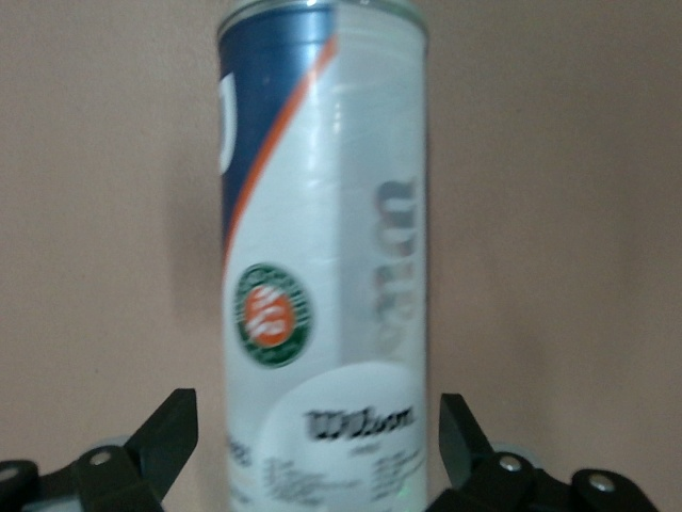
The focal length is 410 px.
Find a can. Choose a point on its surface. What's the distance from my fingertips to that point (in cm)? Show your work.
Where the fingertips would meet: pixel (318, 417), depth ≈ 16.4 cm
Can: pixel (323, 101), depth ≈ 11.5 cm
Ahead = object depth − fingertip depth = 11.5 − 16.4 = -4.9 cm
Right of the fingertips ≈ 0.5 cm
Down from the fingertips ≈ -10.6 cm
Total distance = √(ahead² + right² + down²) = √((-4.9)² + 0.5² + (-10.6)²) = 11.7 cm
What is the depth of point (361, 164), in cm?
11.8
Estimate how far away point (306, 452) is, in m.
0.119
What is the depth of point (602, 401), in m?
0.189
